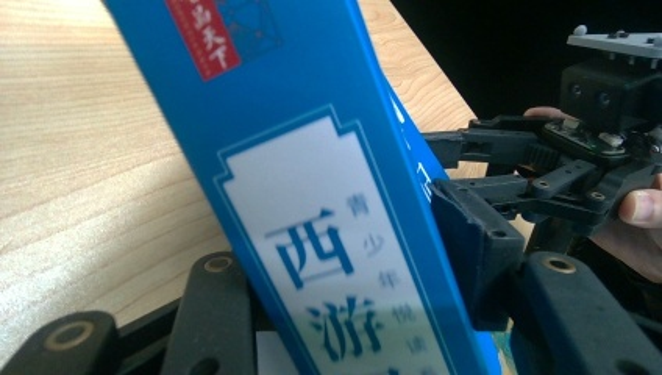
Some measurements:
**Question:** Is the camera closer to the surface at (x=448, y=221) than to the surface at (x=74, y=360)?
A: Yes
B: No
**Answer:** B

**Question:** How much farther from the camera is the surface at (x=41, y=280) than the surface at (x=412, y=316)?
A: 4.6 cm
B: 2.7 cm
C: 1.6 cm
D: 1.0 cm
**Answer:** A

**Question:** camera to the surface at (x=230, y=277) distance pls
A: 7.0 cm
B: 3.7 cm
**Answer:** A

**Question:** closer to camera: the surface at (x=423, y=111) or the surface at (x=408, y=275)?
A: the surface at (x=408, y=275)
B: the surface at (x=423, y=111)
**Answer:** A

